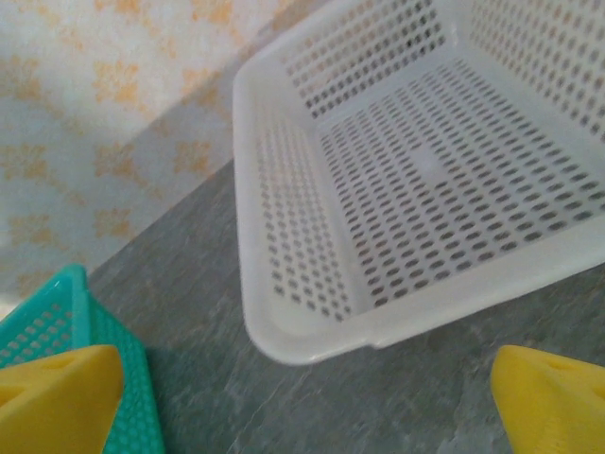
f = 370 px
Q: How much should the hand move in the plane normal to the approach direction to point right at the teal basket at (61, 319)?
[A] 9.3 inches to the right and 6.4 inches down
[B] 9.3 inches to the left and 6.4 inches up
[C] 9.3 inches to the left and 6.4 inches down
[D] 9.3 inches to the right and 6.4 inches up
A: C
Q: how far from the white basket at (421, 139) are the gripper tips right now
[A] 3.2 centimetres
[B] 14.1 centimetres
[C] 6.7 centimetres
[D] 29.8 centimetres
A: D
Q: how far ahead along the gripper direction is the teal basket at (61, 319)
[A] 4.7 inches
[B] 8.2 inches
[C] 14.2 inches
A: B
